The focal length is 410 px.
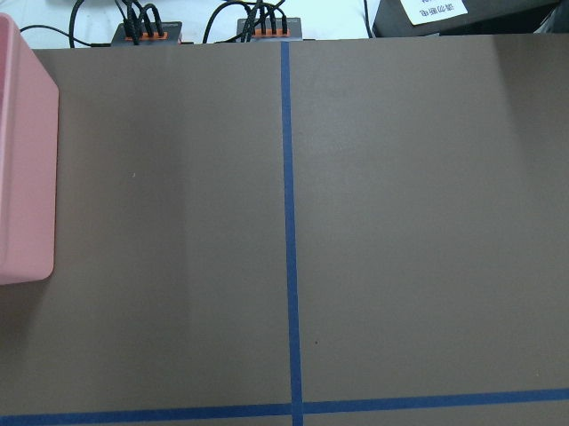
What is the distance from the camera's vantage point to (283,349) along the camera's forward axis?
1.280ft

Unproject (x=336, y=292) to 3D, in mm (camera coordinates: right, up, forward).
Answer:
(50, -80, 406)

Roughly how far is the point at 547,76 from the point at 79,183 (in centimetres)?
54.2

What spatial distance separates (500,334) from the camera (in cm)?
39.6

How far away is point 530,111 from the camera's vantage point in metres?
0.466

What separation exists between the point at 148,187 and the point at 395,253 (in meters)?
0.265

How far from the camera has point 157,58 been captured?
18.97 inches

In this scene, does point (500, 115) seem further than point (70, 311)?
Yes

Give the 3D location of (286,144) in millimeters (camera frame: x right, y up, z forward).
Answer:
(1, 74, 452)

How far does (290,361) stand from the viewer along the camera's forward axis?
38.7 cm

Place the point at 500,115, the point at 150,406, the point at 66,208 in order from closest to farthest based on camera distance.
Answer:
the point at 150,406 < the point at 66,208 < the point at 500,115

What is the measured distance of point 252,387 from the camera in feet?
1.247

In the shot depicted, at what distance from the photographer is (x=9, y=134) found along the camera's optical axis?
0.343m

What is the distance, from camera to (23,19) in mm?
627

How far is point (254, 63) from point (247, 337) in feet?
1.010

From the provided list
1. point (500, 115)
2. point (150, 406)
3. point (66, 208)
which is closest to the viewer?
point (150, 406)

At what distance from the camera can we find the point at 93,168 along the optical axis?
440 millimetres

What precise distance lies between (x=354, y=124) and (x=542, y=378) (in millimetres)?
313

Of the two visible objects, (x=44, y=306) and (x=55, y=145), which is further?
(x=55, y=145)

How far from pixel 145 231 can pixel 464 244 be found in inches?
12.88

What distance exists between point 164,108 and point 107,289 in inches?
8.10

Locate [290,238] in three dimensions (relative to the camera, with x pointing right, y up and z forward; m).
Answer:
(0.005, -0.027, 0.421)
